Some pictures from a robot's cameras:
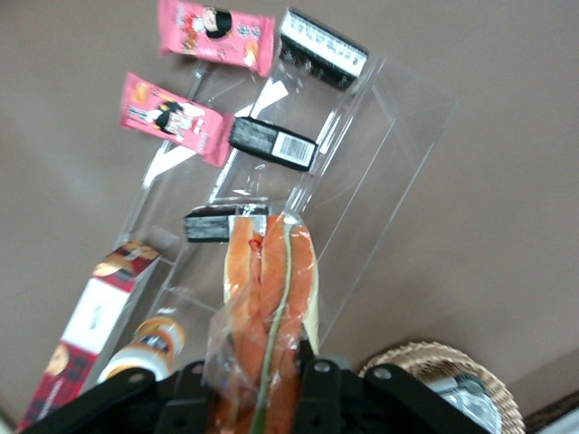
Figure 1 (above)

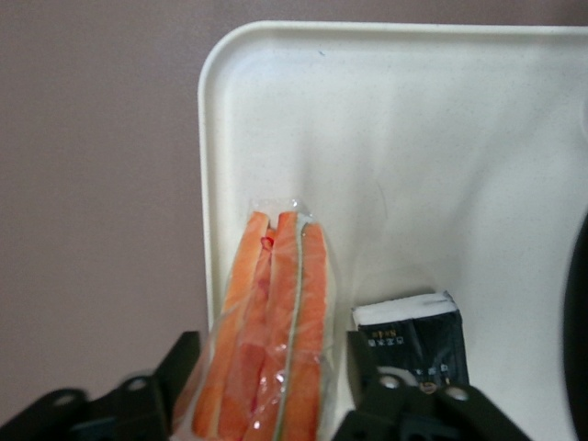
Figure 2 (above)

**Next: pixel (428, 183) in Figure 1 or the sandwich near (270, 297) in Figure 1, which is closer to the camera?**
sandwich near (270, 297) in Figure 1

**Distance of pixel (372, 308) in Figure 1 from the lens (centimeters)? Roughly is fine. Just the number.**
47

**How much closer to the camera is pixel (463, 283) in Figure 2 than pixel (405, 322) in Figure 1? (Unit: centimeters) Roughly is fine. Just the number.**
28

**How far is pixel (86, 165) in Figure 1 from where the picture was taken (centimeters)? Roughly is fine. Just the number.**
43

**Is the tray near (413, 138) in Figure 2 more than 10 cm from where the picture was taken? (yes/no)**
Yes.

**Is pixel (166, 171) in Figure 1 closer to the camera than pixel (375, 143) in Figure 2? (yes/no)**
No.

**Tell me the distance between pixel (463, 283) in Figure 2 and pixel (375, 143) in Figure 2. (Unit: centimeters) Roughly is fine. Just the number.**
9

